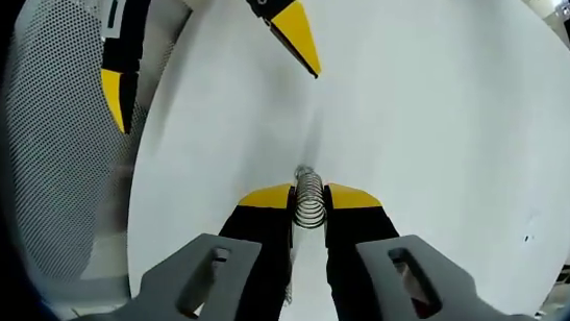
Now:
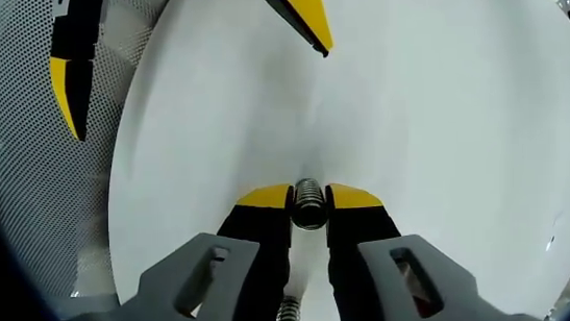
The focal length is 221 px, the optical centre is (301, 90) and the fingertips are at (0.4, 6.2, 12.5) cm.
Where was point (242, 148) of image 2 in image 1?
[251, 148]
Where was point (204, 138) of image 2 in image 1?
[220, 138]
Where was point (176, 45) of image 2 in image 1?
[196, 58]
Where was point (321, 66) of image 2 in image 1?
[314, 81]
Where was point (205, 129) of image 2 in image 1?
[222, 131]
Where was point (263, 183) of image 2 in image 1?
[264, 184]
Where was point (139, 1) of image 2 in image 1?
[162, 18]
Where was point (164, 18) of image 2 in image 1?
[185, 34]
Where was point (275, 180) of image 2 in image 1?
[276, 179]
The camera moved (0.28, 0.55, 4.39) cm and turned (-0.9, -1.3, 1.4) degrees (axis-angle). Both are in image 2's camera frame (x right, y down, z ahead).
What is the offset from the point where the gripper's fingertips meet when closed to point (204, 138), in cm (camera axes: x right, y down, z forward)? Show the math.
Match in image 1: (220, 138)
Lens distortion: too large to triangulate
Estimated depth ≈ 14.0 cm
Right of the camera ≈ -6.7 cm
Down from the camera ≈ 3.3 cm
From the fingertips = (right, down, depth) − fingertips = (-6.7, 3.3, 14.0) − (0.4, 6.2, 12.5) = (-7.1, -2.9, 1.5) cm
Between the fingers? no
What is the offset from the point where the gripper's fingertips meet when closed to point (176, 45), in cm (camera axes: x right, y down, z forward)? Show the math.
Match in image 1: (196, 58)
Lens distortion: too large to triangulate
Estimated depth ≈ 15.9 cm
Right of the camera ≈ -10.3 cm
Down from the camera ≈ -3.7 cm
From the fingertips = (right, down, depth) − fingertips = (-10.3, -3.7, 15.9) − (0.4, 6.2, 12.5) = (-10.7, -9.9, 3.4) cm
Between the fingers? no
